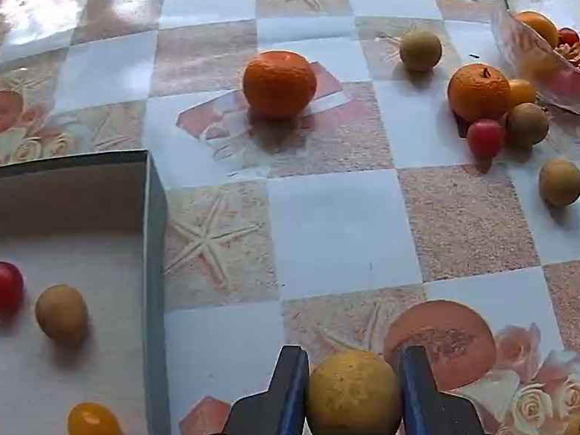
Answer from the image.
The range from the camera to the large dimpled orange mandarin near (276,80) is 217 millimeters.
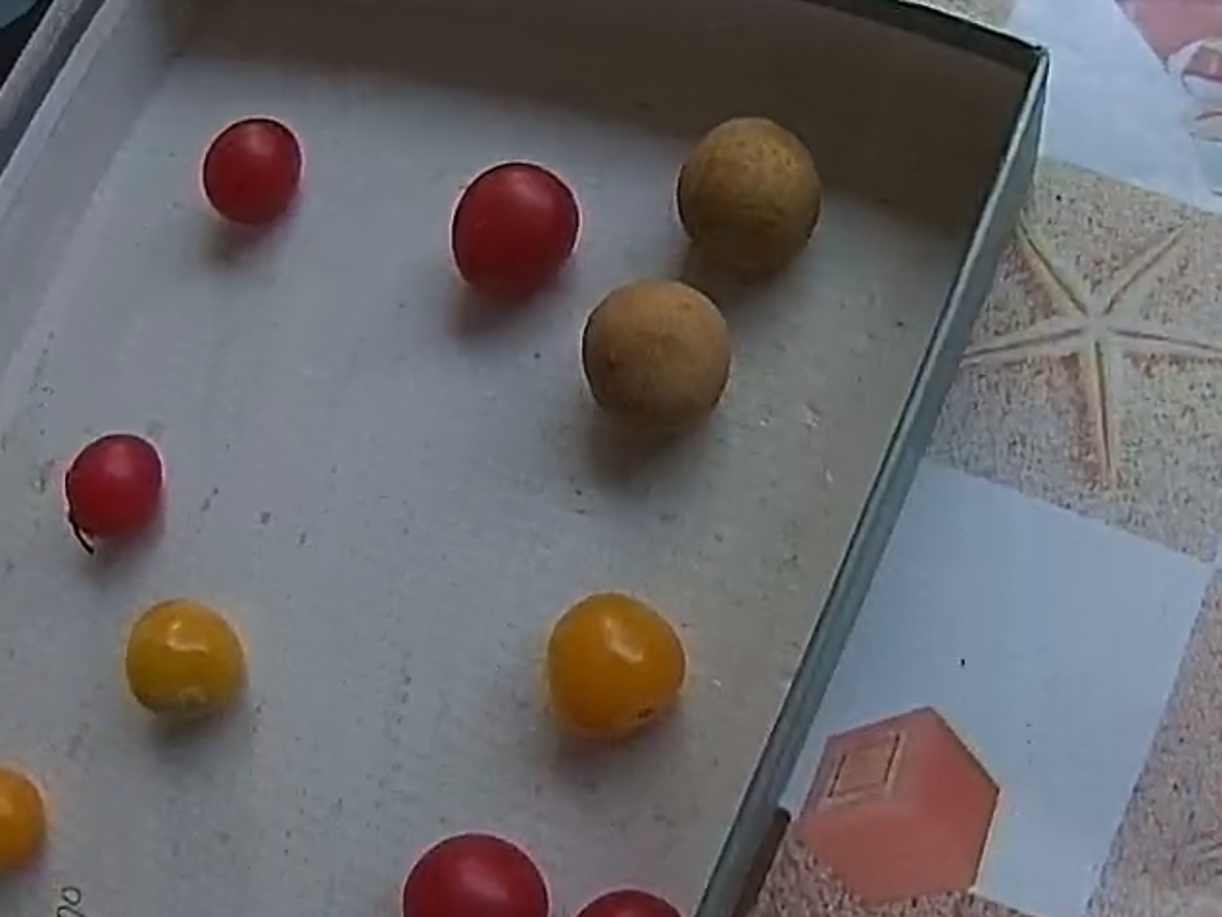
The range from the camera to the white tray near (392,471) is 206 millimeters.
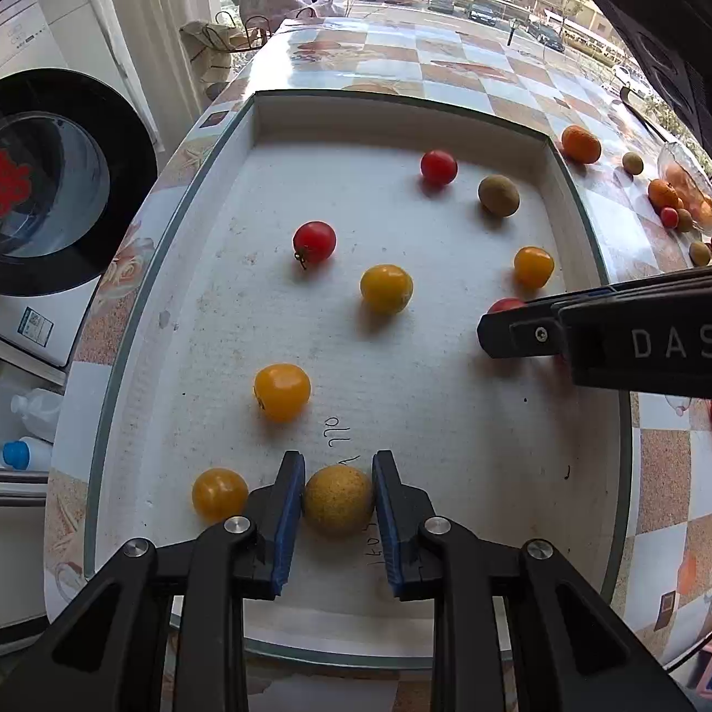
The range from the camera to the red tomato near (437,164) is 160 millimeters.
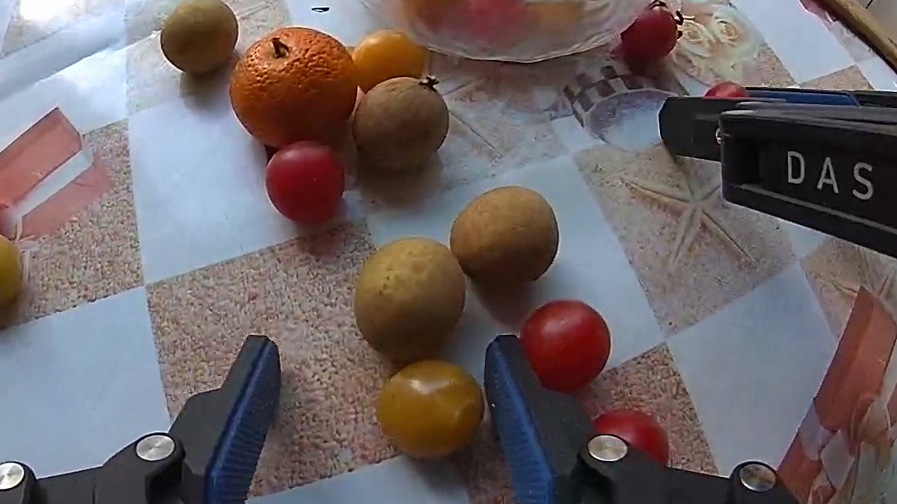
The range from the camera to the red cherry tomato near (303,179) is 131 millimeters.
